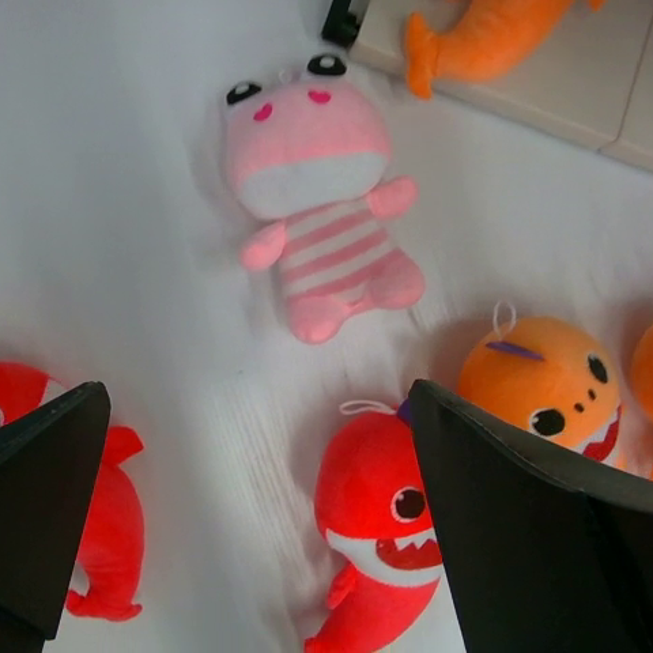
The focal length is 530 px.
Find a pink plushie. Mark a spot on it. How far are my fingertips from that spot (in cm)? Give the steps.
Where the fingertips would meet: pixel (256, 395), depth: about 14.9 cm
Pink plushie: pixel (308, 148), depth: about 34.8 cm
Ahead = object depth - fingertip depth = 34.8 - 14.9 = 19.9 cm
Right of the fingertips: about 3.5 cm
Down from the fingertips: about -13.6 cm
Straight-line distance = sqrt(ahead^2 + right^2 + down^2) = sqrt(19.9^2 + 3.5^2 + (-13.6)^2) = 24.4 cm
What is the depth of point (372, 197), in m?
0.38
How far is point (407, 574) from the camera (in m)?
0.36
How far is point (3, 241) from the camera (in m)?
0.41
